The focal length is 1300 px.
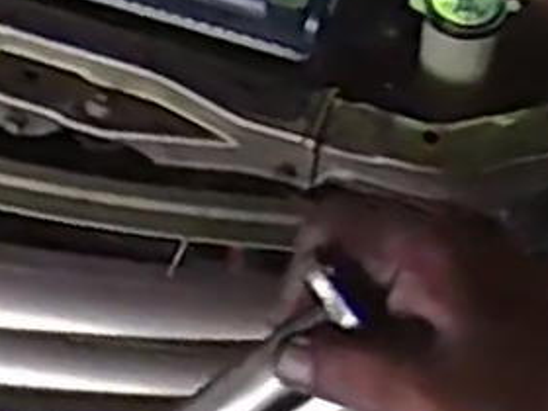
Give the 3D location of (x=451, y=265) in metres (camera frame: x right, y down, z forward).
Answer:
(0.060, 0.020, 0.440)

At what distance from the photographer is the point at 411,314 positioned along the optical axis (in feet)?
1.455

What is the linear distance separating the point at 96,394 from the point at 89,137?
166mm

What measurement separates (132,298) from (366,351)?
1.311 ft

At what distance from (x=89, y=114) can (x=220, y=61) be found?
9.0 cm

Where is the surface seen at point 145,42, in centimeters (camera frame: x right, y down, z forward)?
(-8.1, -10.3, 81.9)

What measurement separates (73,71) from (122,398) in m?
0.213

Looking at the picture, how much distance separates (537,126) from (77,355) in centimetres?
32.3

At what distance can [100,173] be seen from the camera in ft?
2.665

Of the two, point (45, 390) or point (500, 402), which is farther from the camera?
point (45, 390)

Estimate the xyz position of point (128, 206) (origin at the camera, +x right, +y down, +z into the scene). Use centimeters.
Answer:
(-9.0, 0.1, 80.3)

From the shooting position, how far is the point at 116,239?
0.804 meters

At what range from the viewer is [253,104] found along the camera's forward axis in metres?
0.803

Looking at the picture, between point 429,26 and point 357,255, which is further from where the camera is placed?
point 429,26

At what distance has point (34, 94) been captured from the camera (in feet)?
2.734

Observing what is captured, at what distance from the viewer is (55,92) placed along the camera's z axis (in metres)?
0.833

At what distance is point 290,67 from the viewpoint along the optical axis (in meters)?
0.824

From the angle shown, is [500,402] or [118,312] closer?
[500,402]

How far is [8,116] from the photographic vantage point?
833mm

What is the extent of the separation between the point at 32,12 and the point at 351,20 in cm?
20.7

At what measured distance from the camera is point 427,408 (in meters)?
0.432
